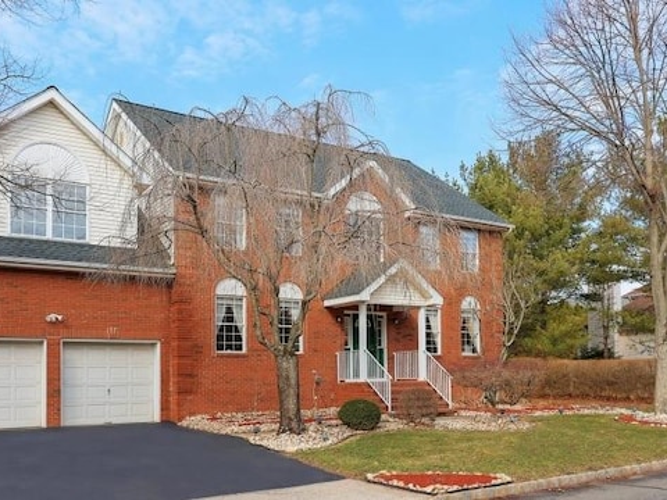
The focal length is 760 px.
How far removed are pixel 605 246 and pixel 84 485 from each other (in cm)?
3026

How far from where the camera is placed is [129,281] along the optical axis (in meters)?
19.3

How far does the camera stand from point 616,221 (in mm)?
35413

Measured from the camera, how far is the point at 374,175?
15.6m

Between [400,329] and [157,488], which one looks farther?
[400,329]

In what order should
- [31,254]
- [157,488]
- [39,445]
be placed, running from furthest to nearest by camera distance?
[31,254]
[39,445]
[157,488]

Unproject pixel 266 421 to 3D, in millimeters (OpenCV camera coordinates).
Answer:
(-1651, 4200, 18594)

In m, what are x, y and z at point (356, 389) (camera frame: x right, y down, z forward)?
(0.68, 4.18, 22.88)

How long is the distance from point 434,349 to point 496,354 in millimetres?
3188

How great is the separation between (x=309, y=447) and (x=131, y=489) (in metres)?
4.43

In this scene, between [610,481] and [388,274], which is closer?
[610,481]

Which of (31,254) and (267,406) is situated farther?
(267,406)

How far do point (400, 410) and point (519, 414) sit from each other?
4.08 meters

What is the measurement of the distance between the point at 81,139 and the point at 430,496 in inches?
529

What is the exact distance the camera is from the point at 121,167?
65.2 ft

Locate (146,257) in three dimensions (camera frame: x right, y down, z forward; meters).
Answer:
(-4.06, 0.17, 16.36)

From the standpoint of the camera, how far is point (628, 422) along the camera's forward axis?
61.9ft

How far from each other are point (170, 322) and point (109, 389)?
2.35 m

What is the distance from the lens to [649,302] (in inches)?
1701

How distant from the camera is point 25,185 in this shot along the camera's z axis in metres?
9.32

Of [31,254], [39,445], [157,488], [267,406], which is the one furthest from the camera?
[267,406]

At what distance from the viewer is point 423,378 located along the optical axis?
23.7 meters

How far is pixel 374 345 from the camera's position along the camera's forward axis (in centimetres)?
2447
